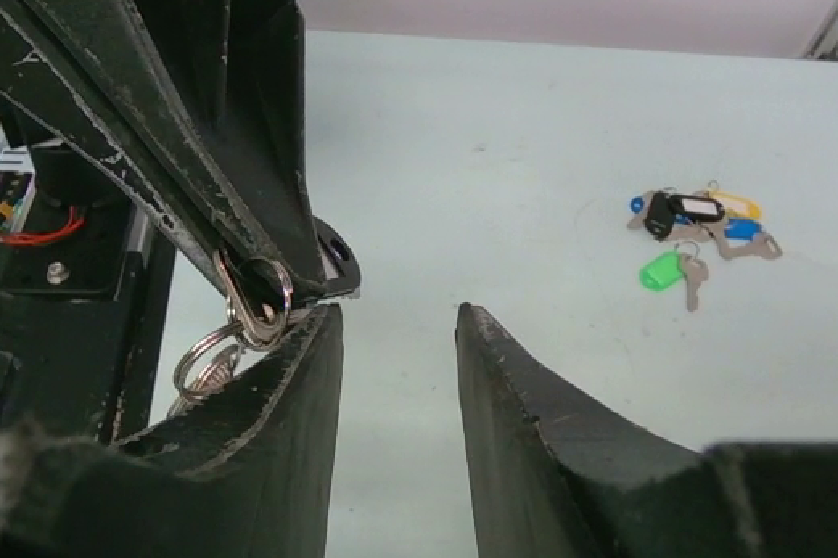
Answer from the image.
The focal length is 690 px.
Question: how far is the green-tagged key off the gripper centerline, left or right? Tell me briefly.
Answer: I'd say 0.195 m right.

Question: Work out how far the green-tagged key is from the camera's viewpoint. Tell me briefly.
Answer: Maybe 0.523 m.

